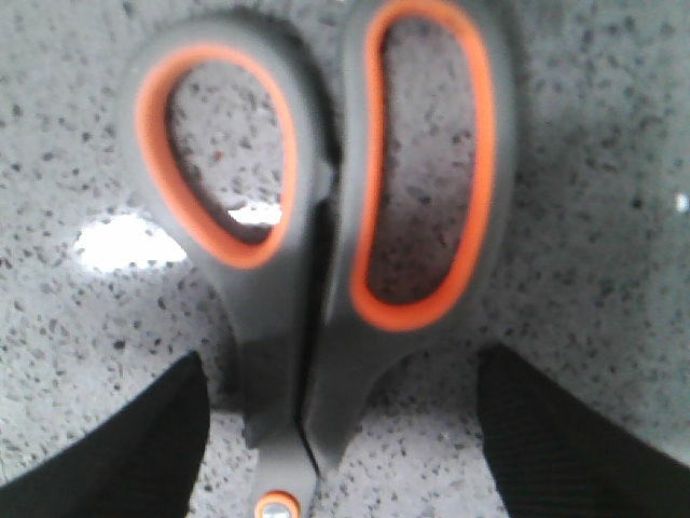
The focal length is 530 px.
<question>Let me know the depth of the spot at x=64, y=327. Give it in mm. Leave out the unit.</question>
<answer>126</answer>
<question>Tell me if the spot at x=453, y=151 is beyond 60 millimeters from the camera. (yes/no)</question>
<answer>Yes</answer>
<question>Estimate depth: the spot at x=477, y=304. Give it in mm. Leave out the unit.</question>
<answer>120</answer>
